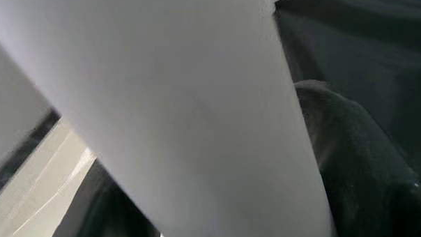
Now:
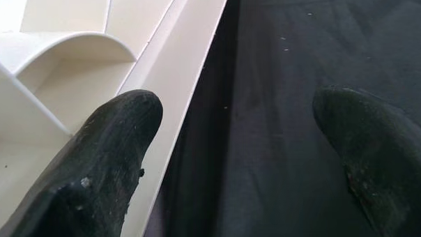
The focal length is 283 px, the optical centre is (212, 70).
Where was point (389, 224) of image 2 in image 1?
on the gripper
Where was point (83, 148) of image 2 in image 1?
on the gripper
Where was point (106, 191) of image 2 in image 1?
on the gripper
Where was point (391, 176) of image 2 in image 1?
on the gripper
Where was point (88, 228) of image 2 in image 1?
on the gripper
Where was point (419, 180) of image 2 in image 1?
on the gripper
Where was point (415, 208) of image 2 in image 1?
on the gripper
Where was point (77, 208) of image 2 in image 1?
on the gripper
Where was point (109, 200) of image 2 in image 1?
on the gripper
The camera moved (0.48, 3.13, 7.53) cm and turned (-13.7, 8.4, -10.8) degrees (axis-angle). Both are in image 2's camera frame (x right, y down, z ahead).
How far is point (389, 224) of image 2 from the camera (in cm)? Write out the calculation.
Same point in image 1: it moves with the camera, so can't triangulate
Depth: about 6.6 cm
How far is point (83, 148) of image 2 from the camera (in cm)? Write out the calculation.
Same point in image 1: it moves with the camera, so can't triangulate
Depth: about 6.3 cm
